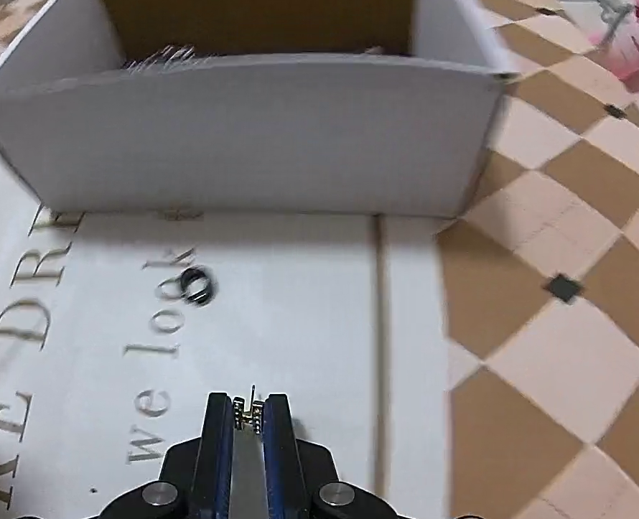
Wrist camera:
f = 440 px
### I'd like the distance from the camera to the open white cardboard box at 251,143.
Roughly 13.9 centimetres from the viewpoint.

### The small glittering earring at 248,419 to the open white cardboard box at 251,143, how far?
Roughly 8.7 centimetres.

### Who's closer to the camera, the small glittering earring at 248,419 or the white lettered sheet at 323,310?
The small glittering earring sits closer.

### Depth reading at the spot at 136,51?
It's 22.3 centimetres away.

